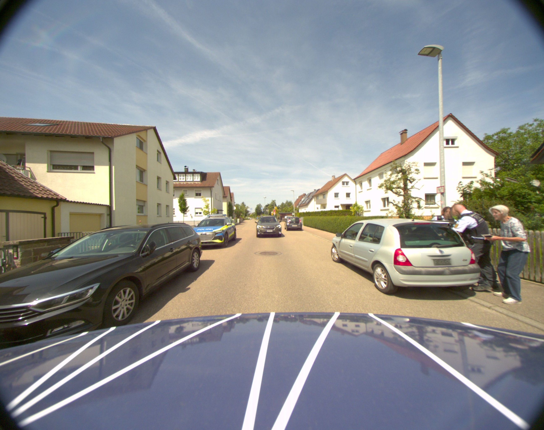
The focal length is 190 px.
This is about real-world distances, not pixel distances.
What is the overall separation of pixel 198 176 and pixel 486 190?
32.0 metres

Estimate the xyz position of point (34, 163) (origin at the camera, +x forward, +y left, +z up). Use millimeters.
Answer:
(11483, 14341, 3209)

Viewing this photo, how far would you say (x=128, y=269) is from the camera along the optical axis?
10.3 feet

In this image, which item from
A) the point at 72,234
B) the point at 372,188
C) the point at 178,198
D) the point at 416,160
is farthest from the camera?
the point at 178,198

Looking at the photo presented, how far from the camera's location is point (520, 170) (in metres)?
26.5

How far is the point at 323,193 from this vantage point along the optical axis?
4296cm

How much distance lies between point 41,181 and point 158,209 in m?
8.45

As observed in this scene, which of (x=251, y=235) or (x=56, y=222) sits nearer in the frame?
(x=56, y=222)

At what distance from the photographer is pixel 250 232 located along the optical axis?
65.9 ft

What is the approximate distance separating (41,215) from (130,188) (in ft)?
20.7

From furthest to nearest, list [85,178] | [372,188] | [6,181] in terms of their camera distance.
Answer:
1. [372,188]
2. [85,178]
3. [6,181]

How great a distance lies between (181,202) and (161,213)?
22.2ft

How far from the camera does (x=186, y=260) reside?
5.03 meters

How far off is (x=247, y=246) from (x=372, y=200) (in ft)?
65.6

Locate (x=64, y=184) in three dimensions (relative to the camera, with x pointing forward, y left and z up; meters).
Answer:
(11.74, 12.82, 2.01)

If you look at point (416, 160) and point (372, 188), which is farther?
point (372, 188)

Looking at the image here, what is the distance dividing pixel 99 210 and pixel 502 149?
4865cm

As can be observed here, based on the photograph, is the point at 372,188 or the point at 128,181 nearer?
the point at 128,181

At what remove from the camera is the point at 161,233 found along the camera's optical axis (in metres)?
4.49

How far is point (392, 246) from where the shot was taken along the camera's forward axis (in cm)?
351

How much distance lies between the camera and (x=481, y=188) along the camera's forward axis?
10.3m

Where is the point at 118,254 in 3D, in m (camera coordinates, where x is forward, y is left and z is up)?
(4.46, 3.60, -0.88)

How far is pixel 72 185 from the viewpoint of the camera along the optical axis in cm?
1181
